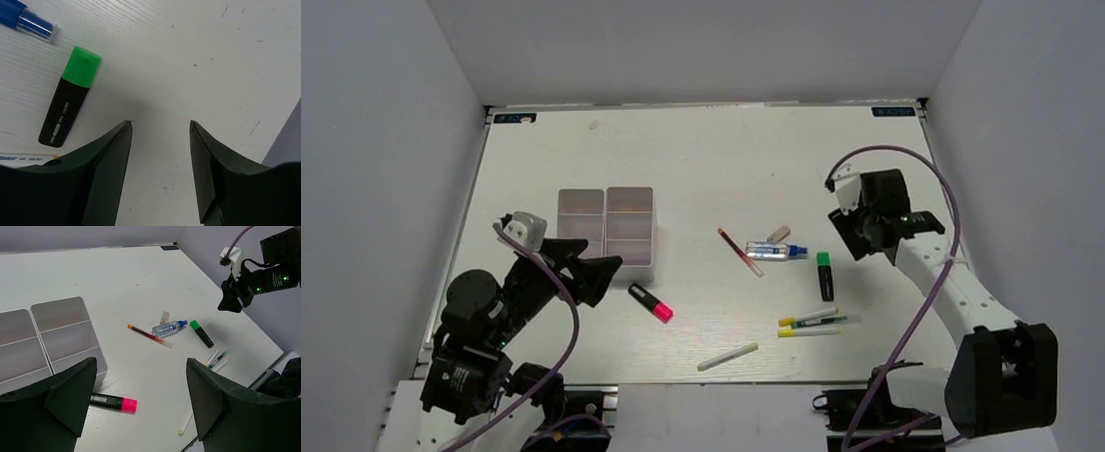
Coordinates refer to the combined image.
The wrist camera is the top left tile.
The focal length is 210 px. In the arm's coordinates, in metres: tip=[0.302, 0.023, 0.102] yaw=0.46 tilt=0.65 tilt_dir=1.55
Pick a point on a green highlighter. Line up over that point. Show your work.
Green highlighter: pixel (69, 97)
Where the gripper would land: (136, 92)
Error right in the picture ≈ -0.068 m
Error up in the picture ≈ 0.003 m
Picture right, in the arm's axes = (cos(yaw), sin(yaw)) = (cos(0.46), sin(0.46)) = (0.896, 0.444)
Picture up, in the arm's axes = (-sin(yaw), cos(yaw)) = (-0.444, 0.896)
Move = error right * picture right + error up * picture up = -0.068 * (0.896, 0.444) + 0.003 * (-0.444, 0.896) = (-0.062, -0.028) m
New position = tip + move = (0.302, 0.023) + (-0.062, -0.028) = (0.240, -0.005) m
Length of the move = sqrt((-0.062)^2 + (-0.028)^2) = 0.068 m
Lined up before the move (within 0.02 m)? 0.068 >= 0.02, so no
